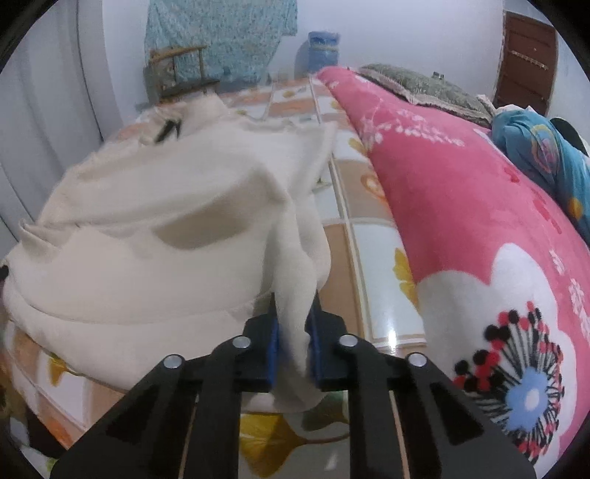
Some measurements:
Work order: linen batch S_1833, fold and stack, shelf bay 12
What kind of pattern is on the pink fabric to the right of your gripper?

Large and small flowers

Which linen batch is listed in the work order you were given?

The work order lists linen batch S_1833.

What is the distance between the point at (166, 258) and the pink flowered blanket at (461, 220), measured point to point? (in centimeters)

22.9

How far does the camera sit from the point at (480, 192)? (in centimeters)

16.3

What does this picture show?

It shows your black gripper grasping a cream cloth on a patterned surface beside a pink flowered fabric in a room.

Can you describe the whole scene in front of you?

A black gripper is holding a cream-coloured cloth that is spread over a patterned surface of white and tan squares. To the right is a pink flowered fabric with a cushion and some blue fabric on it. In the background are pale walls, a wooden chair with light blue-green fabric behind it, and a brown door.

